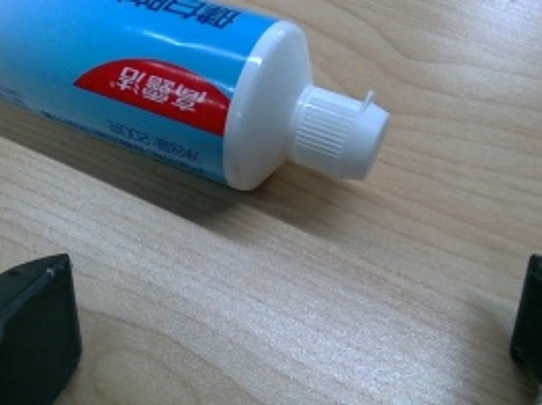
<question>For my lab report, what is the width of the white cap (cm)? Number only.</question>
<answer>1.8</answer>
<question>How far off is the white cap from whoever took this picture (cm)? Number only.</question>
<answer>9.1</answer>
